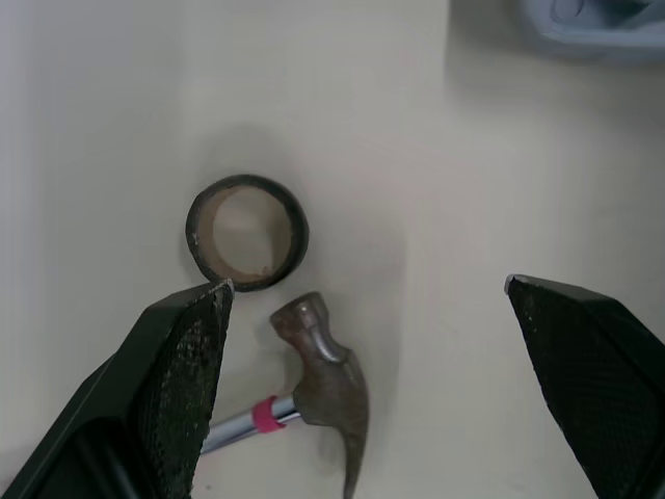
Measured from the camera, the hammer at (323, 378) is 5.2 in away.
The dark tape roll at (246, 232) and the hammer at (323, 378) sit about 2.2 in from each other.
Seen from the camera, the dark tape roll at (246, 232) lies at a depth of 5.6 in.
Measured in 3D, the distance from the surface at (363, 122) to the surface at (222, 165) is 2.0 in.
